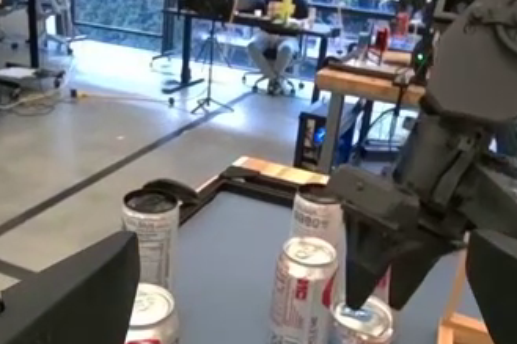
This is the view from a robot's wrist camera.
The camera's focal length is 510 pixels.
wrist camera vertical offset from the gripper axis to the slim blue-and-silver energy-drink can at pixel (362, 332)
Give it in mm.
Aligning the fingers with the slim blue-and-silver energy-drink can at pixel (362, 332), as seen in the wrist camera, takes a vertical move of 199 mm down.
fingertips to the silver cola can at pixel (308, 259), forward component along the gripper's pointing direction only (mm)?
The approach depth from the fingertips to the silver cola can at pixel (308, 259) is about 340 mm.
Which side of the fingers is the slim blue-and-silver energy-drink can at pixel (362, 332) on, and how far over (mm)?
With respect to the gripper tips, the lateral displacement of the slim blue-and-silver energy-drink can at pixel (362, 332) is 70 mm right.
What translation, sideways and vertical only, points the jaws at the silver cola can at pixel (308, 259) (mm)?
You point straight at the silver cola can at pixel (308, 259) after moving 39 mm right and 200 mm down.
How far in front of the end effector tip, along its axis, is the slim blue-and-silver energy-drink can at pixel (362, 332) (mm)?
Moving straight along its axis, the tool tip reaches the level of the slim blue-and-silver energy-drink can at pixel (362, 332) after 229 mm.
